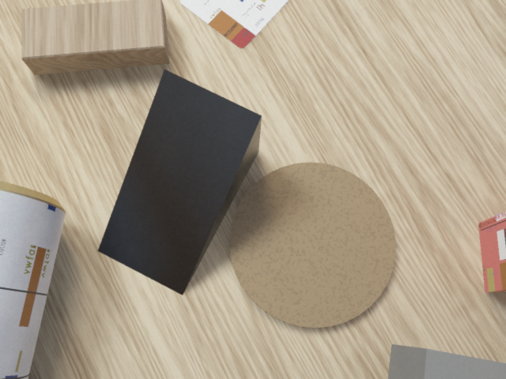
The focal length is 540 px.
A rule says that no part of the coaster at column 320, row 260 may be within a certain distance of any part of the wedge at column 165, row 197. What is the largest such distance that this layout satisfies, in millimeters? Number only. 5
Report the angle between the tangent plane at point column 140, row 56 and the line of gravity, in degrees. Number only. 0
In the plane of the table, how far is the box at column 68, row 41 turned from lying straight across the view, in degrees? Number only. 6
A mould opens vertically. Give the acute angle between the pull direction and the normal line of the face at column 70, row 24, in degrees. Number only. 0
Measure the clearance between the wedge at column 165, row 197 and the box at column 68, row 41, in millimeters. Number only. 33
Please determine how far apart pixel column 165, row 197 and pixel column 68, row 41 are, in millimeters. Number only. 112
